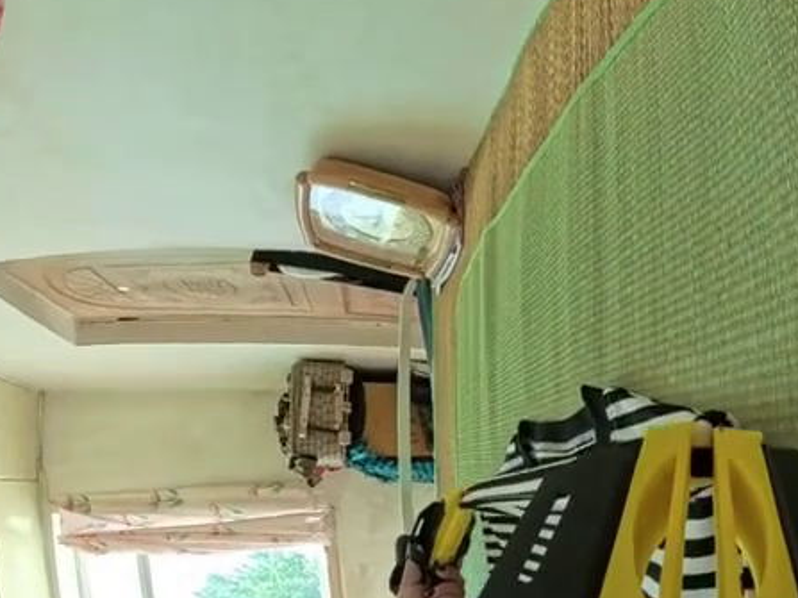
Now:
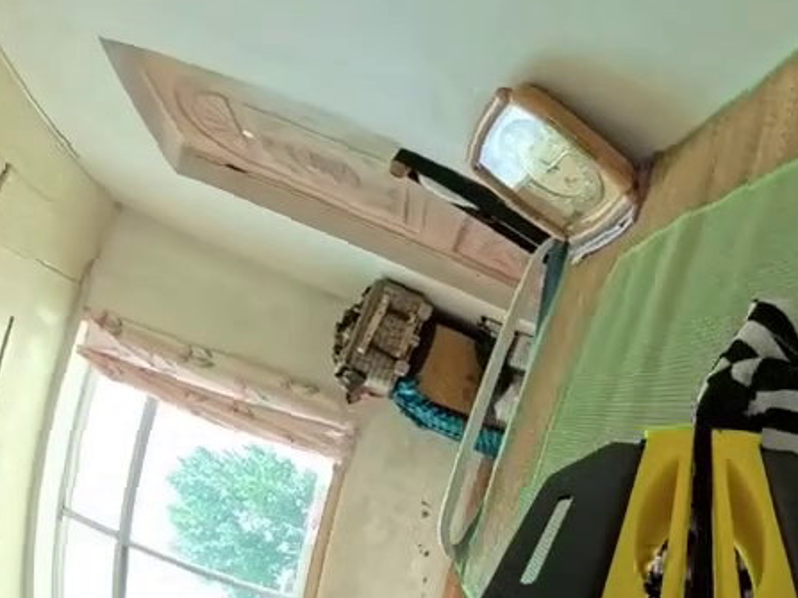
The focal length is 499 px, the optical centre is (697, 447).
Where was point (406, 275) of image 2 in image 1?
[317, 350]
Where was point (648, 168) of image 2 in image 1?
[460, 188]
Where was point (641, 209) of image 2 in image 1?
[464, 230]
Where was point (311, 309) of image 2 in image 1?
[248, 412]
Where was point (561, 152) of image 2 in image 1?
[376, 207]
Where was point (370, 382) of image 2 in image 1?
[322, 461]
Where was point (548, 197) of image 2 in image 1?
[390, 245]
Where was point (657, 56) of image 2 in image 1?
[413, 91]
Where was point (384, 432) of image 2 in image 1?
[358, 499]
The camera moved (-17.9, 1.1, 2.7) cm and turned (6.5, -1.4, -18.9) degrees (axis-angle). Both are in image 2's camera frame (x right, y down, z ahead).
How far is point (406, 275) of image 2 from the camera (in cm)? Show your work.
Match in image 1: (317, 350)
Lens distortion: too large to triangulate
Depth by eye ≈ 192.6 cm
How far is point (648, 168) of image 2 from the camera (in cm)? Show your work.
Match in image 1: (460, 188)
Lens distortion: too large to triangulate
Depth by eye ≈ 92.7 cm
